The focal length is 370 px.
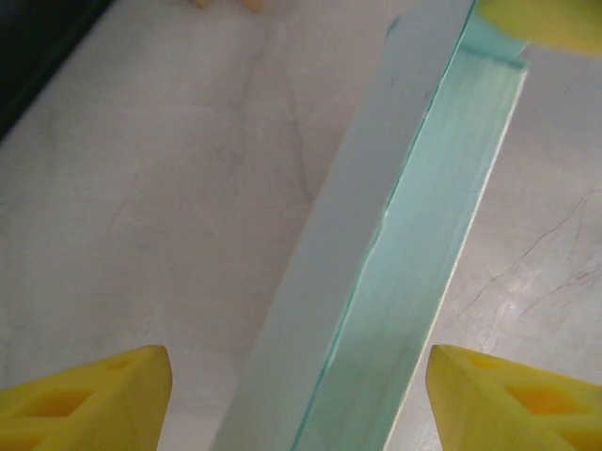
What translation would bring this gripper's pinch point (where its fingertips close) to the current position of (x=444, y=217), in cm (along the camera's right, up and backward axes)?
(3.9, 3.8, -0.6)

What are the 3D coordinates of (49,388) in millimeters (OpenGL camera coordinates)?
(-47, -31, -70)

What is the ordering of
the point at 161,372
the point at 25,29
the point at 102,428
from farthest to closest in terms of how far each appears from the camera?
the point at 25,29 → the point at 161,372 → the point at 102,428

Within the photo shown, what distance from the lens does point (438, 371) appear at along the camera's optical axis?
8.7cm

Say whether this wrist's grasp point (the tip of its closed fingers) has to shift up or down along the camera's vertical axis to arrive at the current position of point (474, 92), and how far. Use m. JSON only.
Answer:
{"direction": "up", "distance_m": 0.074}

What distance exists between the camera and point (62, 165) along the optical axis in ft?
0.689

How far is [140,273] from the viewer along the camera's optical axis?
20.3 cm

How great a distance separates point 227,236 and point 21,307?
120mm

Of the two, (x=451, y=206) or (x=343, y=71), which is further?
(x=343, y=71)

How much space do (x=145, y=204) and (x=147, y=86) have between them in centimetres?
7.0

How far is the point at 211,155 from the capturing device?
0.210 metres

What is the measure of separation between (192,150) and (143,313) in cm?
9.4

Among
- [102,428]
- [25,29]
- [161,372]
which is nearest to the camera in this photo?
[102,428]

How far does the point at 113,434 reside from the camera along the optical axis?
6.6 cm

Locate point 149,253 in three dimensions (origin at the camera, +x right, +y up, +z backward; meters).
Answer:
(-0.081, -0.015, -0.204)

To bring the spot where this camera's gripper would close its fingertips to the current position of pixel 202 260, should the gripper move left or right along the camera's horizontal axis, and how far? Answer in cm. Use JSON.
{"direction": "left", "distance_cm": 5.2}

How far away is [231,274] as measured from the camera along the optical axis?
203 mm

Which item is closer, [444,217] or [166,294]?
[444,217]

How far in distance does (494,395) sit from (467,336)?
147 millimetres

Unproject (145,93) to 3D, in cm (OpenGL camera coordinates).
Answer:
(-8.8, 7.8, -21.5)

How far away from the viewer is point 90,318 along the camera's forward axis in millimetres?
200

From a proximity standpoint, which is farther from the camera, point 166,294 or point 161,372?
point 166,294

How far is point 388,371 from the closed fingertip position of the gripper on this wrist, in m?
0.023

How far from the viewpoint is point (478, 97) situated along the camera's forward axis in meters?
0.105

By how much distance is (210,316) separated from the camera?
20.0 cm

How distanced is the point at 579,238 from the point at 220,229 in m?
0.201

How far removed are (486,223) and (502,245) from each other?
0.015m
